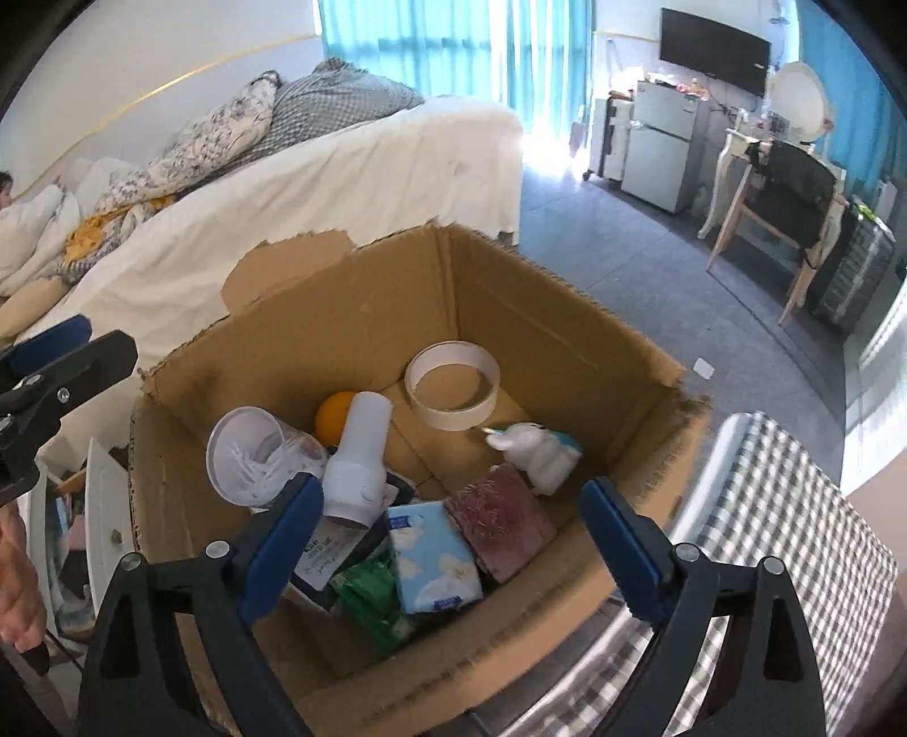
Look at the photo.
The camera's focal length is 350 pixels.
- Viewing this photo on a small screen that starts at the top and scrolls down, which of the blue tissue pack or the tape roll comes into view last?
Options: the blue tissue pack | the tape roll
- the blue tissue pack
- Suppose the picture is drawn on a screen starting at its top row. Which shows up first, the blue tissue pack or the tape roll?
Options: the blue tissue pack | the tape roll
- the tape roll
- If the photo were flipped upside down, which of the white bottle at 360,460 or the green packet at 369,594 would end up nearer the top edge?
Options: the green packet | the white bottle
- the green packet
